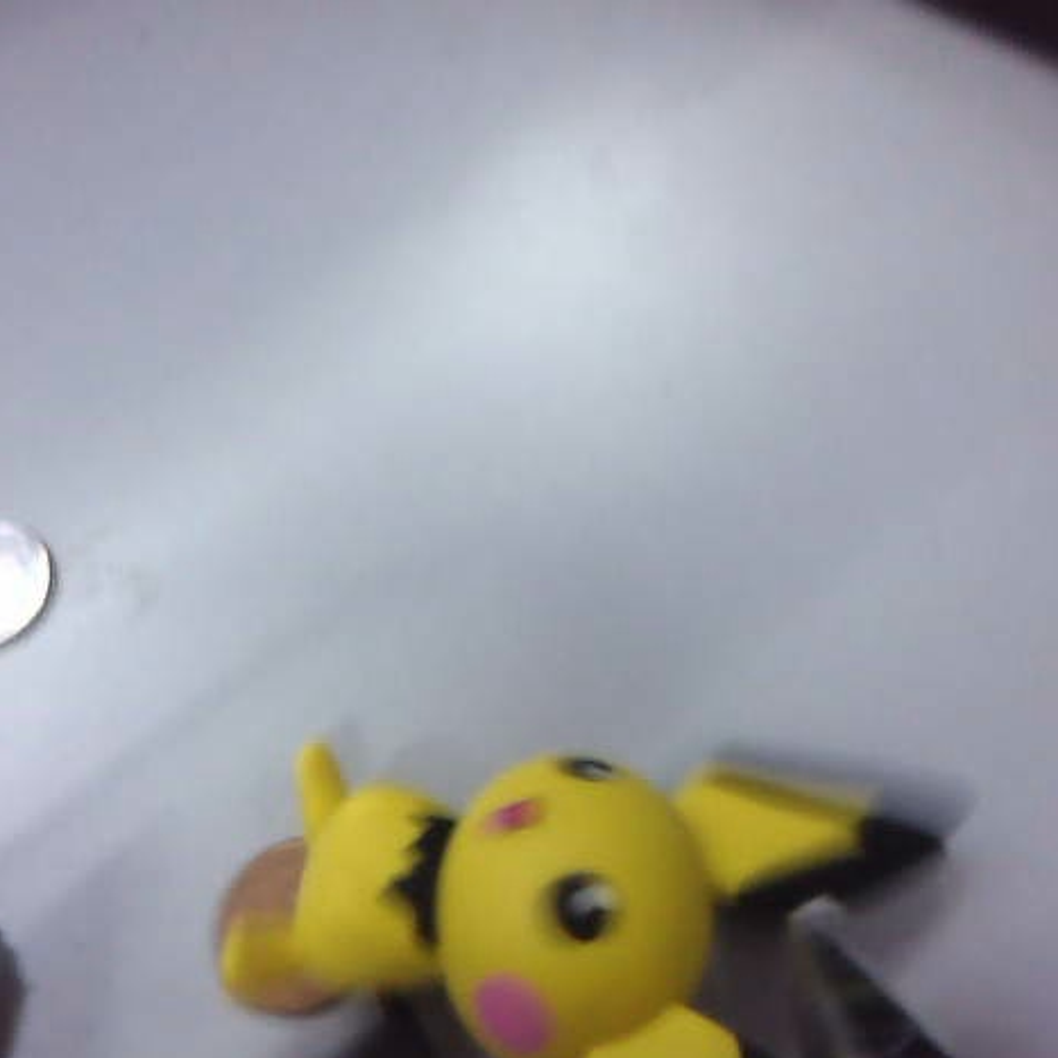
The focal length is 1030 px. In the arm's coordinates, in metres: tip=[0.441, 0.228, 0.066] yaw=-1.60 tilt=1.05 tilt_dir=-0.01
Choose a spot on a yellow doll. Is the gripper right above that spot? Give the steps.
Yellow doll: at (542, 909)
Where the gripper would land: (415, 956)
Offset right in the image ~ 0.014 m
Offset up in the image ~ 0.003 m
Image right, in the arm's axes = (cos(yaw), sin(yaw)) = (cos(-1.60), sin(-1.60)) = (-0.029, -1.000)
Image up, in the arm's axes = (-sin(yaw), cos(yaw)) = (1.000, -0.029)
Move = offset right * image right + offset up * image up = 0.014 * (-0.029, -1.000) + 0.003 * (1.000, -0.029) = (0.003, -0.014) m
New position = tip + move = (0.441, 0.228) + (0.003, -0.014) = (0.444, 0.214) m
Length of the move = sqrt(0.003**2 + (-0.014)**2) = 0.014 m
Lined up (within 0.02 m)? 0.014 < 0.02, so yes
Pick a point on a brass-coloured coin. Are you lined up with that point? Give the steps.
Brass-coloured coin: at (266, 884)
Where the gripper would land: (415, 956)
Offset right in the image ~ -0.021 m
Offset up in the image ~ 0.010 m
Image right, in the arm's axes = (cos(yaw), sin(yaw)) = (cos(-1.60), sin(-1.60)) = (-0.029, -1.000)
Image up, in the arm's axes = (-sin(yaw), cos(yaw)) = (1.000, -0.029)
Move = offset right * image right + offset up * image up = -0.021 * (-0.029, -1.000) + 0.010 * (1.000, -0.029) = (0.011, 0.021) m
New position = tip + move = (0.441, 0.228) + (0.011, 0.021) = (0.452, 0.249) m
Length of the move = sqrt(0.011**2 + 0.021**2) = 0.024 m
Lined up (within 0.02 m)? 0.024 >= 0.02, so no
